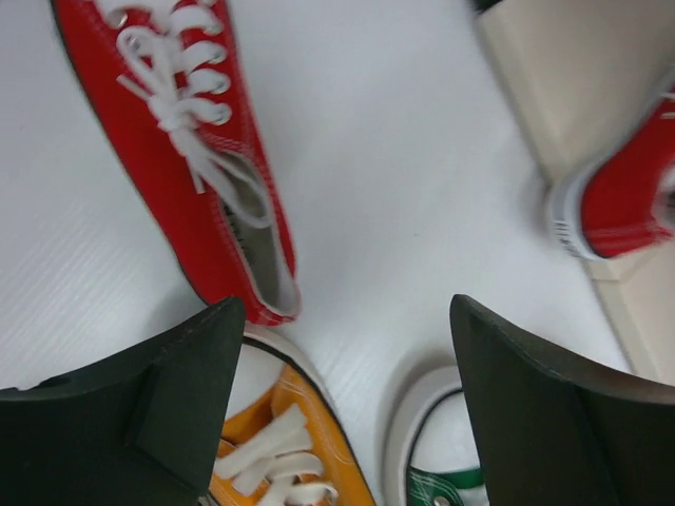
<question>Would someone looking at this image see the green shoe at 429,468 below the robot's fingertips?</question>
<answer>yes</answer>
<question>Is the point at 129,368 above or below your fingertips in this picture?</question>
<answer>below</answer>
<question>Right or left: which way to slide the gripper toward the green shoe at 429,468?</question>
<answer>right</answer>
